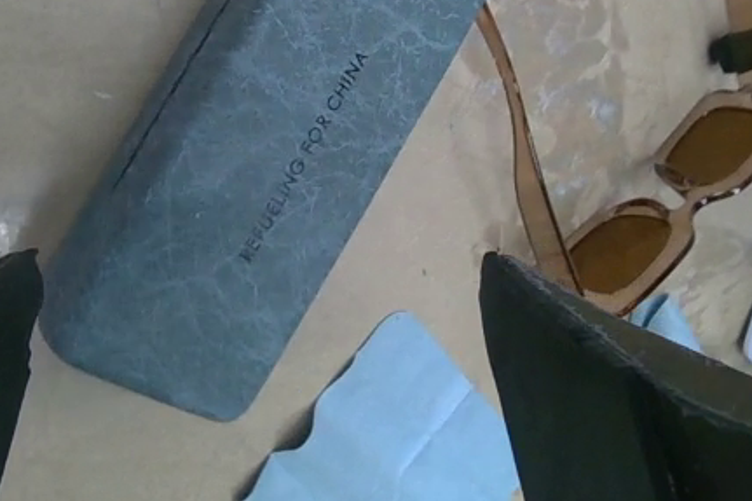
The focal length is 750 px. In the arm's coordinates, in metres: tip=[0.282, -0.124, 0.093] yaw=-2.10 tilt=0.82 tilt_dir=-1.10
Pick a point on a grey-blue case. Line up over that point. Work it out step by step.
Grey-blue case: pixel (192, 262)
Where the gripper would land: (167, 212)
Error right in the picture ≈ 0.006 m
Error up in the picture ≈ -0.015 m
Picture right, in the arm's axes = (cos(yaw), sin(yaw)) = (cos(-2.10), sin(-2.10)) = (-0.505, -0.863)
Picture up, in the arm's axes = (-sin(yaw), cos(yaw)) = (0.863, -0.505)
Move = error right × picture right + error up × picture up = 0.006 × (-0.505, -0.863) + (-0.015) × (0.863, -0.505) = (-0.016, 0.002) m
Goal = tip + move = (0.282, -0.124) + (-0.016, 0.002) = (0.266, -0.122) m
Distance to move = √((-0.016)² + 0.002²) = 0.016 m
Lined up already (within 0.02 m)? 0.016 < 0.02, so yes
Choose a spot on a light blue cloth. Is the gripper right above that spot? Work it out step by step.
Light blue cloth: pixel (393, 489)
Where the gripper would land: (167, 212)
Error right in the picture ≈ 0.109 m
Error up in the picture ≈ -0.140 m
Picture right, in the arm's axes = (cos(yaw), sin(yaw)) = (cos(-2.10), sin(-2.10)) = (-0.505, -0.863)
Picture up, in the arm's axes = (-sin(yaw), cos(yaw)) = (0.863, -0.505)
Move = error right × picture right + error up × picture up = 0.109 × (-0.505, -0.863) + (-0.140) × (0.863, -0.505) = (-0.176, -0.023) m
Goal = tip + move = (0.282, -0.124) + (-0.176, -0.023) = (0.106, -0.147) m
Distance to move = √((-0.176)² + (-0.023)²) = 0.177 m
Lined up (within 0.02 m)? 0.177 ≥ 0.02, so no
